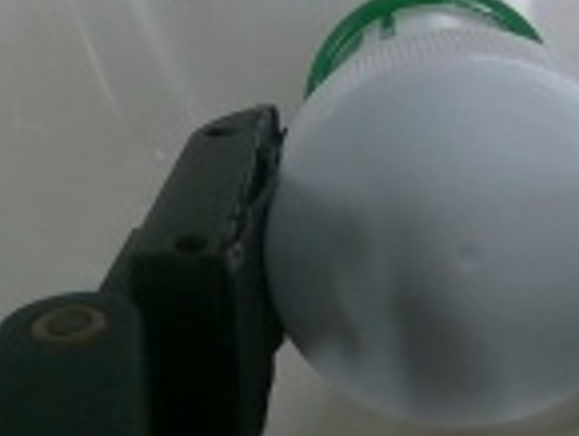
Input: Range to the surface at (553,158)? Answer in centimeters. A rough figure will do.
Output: Its depth is about 8 centimeters.
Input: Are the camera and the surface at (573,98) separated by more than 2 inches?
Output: yes
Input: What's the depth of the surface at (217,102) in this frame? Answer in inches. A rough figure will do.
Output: Maybe 8 inches.
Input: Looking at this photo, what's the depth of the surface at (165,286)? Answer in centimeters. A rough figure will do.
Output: That's 7 centimeters.
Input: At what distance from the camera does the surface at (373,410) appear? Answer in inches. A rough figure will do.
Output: Somewhere near 4 inches.
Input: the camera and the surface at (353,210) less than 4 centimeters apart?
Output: no
